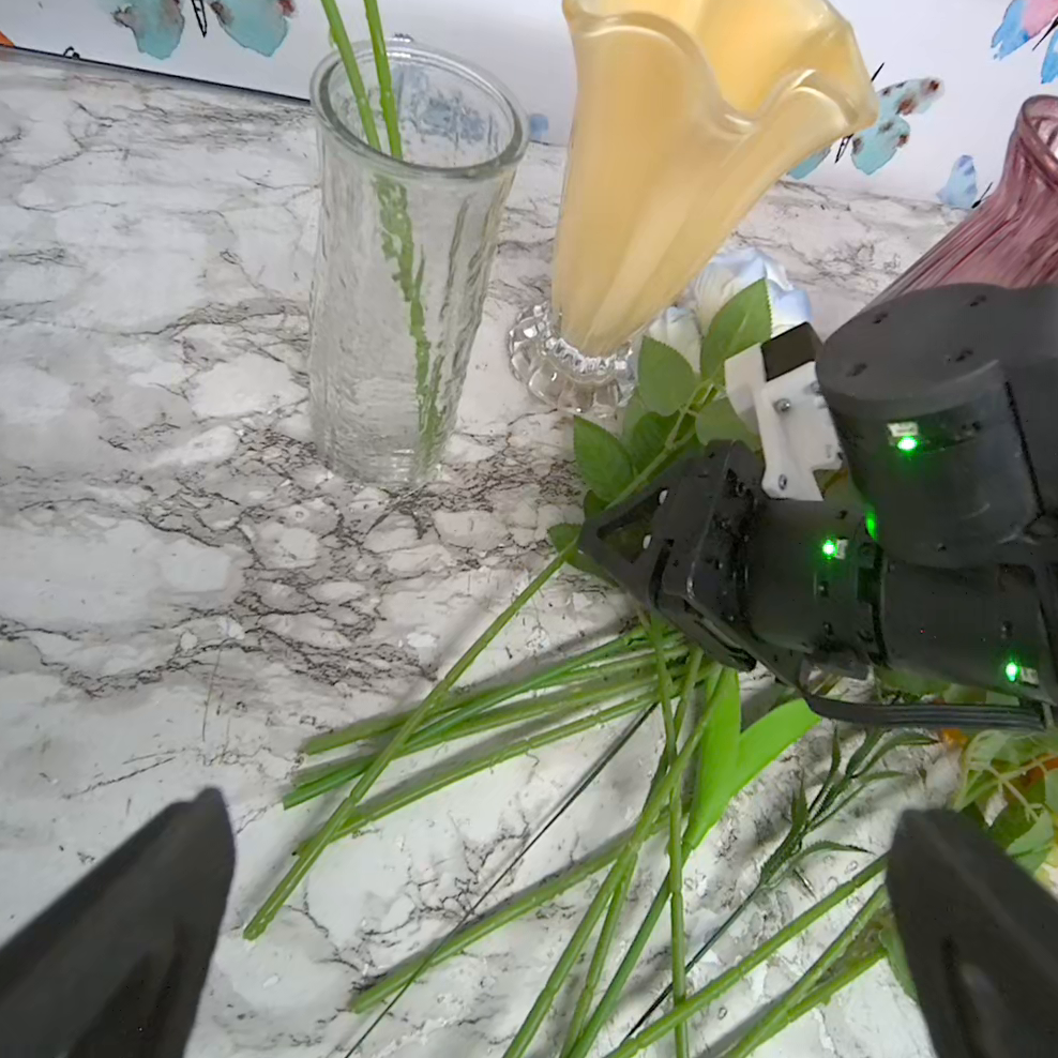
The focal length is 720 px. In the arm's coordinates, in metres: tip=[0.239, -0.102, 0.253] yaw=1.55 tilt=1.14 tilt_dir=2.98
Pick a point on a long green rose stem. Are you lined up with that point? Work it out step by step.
Long green rose stem: pixel (723, 983)
Going straight down, the gripper lands at: (382, 957)
Offset right in the picture ≈ 0.138 m
Offset up in the picture ≈ -0.007 m
Picture right, in the arm's axes = (cos(yaw), sin(yaw)) = (cos(1.55), sin(1.55)) = (0.021, 1.000)
Picture up, in the arm's axes = (-sin(yaw), cos(yaw)) = (-1.000, 0.021)
Move = offset right × picture right + offset up × picture up = 0.138 × (0.021, 1.000) + (-0.007) × (-1.000, 0.021) = (0.010, 0.138) m
New position = tip + move = (0.239, -0.102) + (0.010, 0.138) = (0.249, 0.036) m
Distance to move = √(0.010² + 0.138²) = 0.138 m
Lined up (within 0.02 m)? 0.138 ≥ 0.02, so no
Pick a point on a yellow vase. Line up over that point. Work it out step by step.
Yellow vase: pixel (723, 19)
Going straight down, the gripper lands at: (382, 957)
Offset right in the picture ≈ 0.094 m
Offset up in the picture ≈ 0.341 m
Picture right, in the arm's axes = (cos(yaw), sin(yaw)) = (cos(1.55), sin(1.55)) = (0.021, 1.000)
Picture up, in the arm's axes = (-sin(yaw), cos(yaw)) = (-1.000, 0.021)
Move = offset right × picture right + offset up × picture up = 0.094 × (0.021, 1.000) + 0.341 × (-1.000, 0.021) = (-0.339, 0.101) m
New position = tip + move = (0.239, -0.102) + (-0.339, 0.101) = (-0.100, -0.001) m
Distance to move = √((-0.339)² + 0.101²) = 0.354 m
Lined up before the move (within 0.02 m)? 0.354 ≥ 0.02, so no
